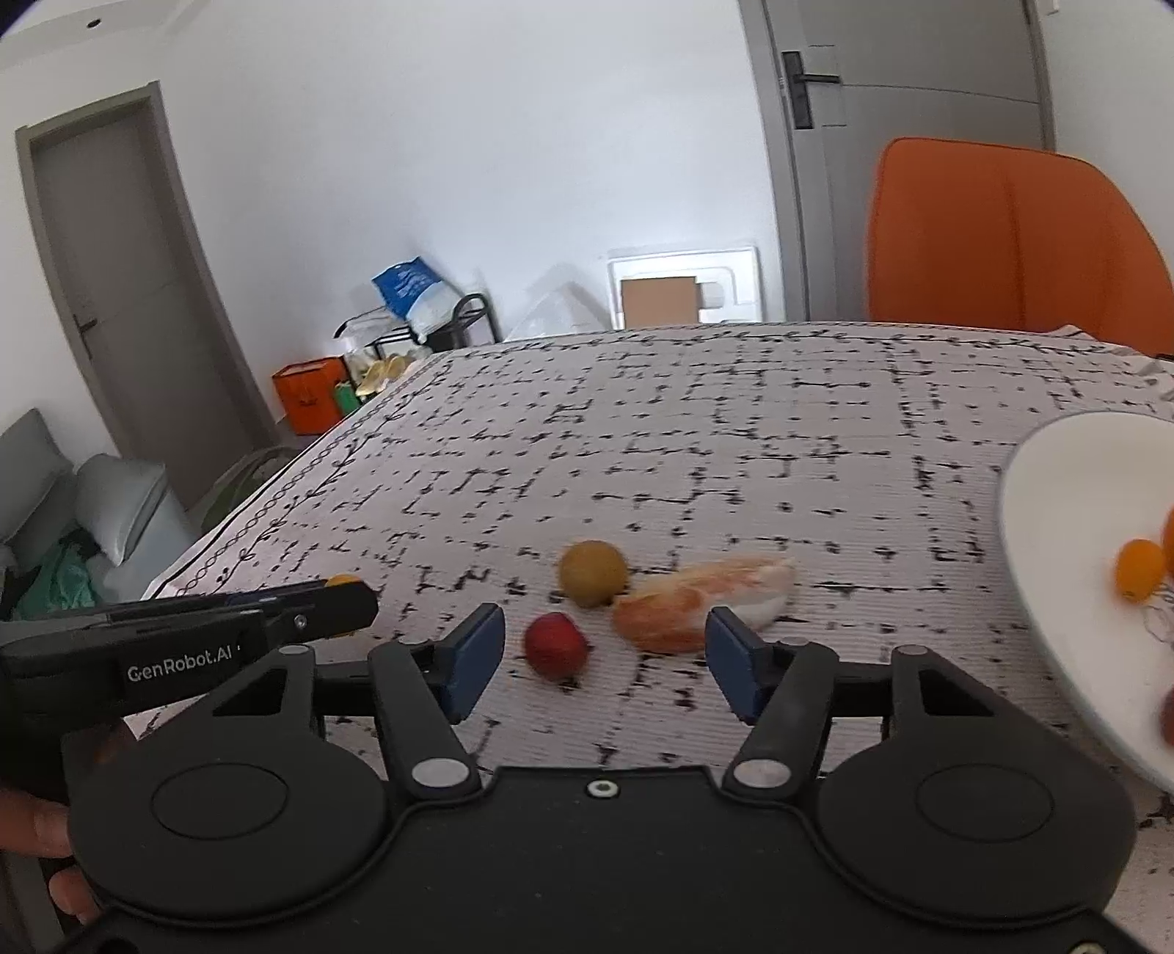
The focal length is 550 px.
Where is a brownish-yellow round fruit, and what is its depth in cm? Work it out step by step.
Position in the image: (593, 571)
Endpoints: (560, 583), (625, 562)
Span in the image = √((625 - 560)² + (583 - 562)²) = 68 px
Physical span ≈ 2.7 cm
Depth = focal length × physical span / span in the image = 550 × 2.7 / 68 = 21.8 cm
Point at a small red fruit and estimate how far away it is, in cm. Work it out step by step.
Position in the image: (556, 647)
Endpoints: (535, 620), (574, 674)
Span in the image = √((574 - 535)² + (674 - 620)²) = 67 px
Physical span ≈ 2.3 cm
Depth = focal length × physical span / span in the image = 550 × 2.3 / 67 = 18.9 cm
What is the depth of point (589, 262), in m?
1.656
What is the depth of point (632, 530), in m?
0.242
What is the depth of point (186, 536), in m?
1.227
